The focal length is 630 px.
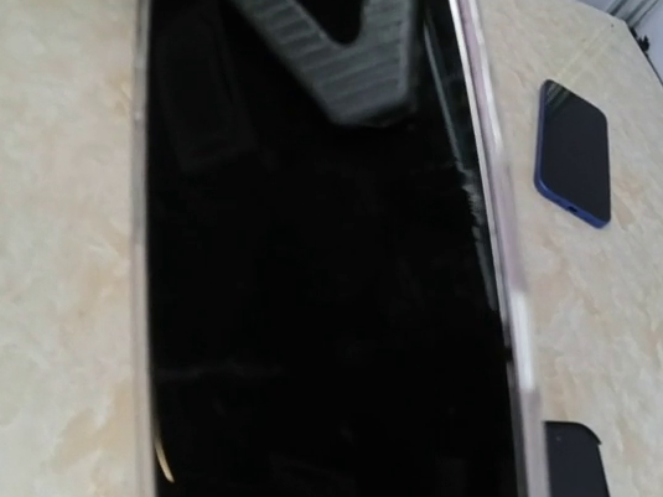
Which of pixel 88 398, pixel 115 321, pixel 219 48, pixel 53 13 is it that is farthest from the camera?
pixel 53 13

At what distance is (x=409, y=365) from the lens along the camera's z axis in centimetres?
10.7

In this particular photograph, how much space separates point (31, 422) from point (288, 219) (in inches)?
7.13

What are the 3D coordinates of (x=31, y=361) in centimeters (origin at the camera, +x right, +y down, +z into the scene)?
(-12.6, 4.8, 24.9)

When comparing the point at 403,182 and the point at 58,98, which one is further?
the point at 58,98

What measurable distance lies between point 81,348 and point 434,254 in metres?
0.203

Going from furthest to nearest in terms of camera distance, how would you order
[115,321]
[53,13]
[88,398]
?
[53,13] > [115,321] > [88,398]

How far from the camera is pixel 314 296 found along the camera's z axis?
0.114 metres

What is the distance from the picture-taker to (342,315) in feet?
0.367

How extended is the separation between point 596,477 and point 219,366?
288 millimetres

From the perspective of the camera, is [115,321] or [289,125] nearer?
[289,125]

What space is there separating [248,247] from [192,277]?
1.3cm

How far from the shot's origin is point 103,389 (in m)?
0.256

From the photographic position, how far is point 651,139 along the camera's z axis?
59.1 cm

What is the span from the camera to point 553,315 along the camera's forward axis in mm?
395

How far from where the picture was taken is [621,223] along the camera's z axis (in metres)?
0.486

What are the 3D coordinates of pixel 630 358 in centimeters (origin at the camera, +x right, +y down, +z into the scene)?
(20.3, 7.5, 40.6)

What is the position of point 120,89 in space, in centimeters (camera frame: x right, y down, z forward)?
(-12.1, -9.1, 34.6)

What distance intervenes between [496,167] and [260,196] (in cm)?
4.4

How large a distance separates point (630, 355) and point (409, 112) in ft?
1.195

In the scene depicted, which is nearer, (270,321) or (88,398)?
(270,321)

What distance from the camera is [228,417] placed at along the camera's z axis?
4.54 inches

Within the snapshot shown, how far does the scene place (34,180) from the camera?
0.962 ft
